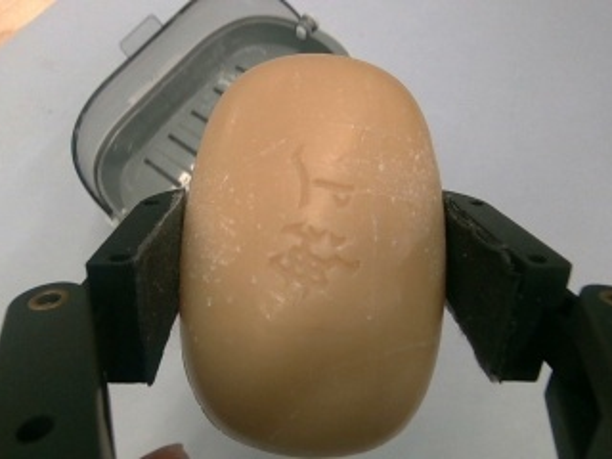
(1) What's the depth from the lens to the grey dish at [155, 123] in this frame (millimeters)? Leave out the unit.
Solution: 195
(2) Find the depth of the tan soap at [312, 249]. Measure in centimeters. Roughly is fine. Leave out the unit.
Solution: 8
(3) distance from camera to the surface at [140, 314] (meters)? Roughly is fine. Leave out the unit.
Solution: 0.07
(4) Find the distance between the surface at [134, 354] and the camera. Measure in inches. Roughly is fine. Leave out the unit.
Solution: 3
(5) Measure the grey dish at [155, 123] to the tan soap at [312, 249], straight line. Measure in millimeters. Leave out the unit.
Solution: 147
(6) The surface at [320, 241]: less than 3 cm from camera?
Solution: no
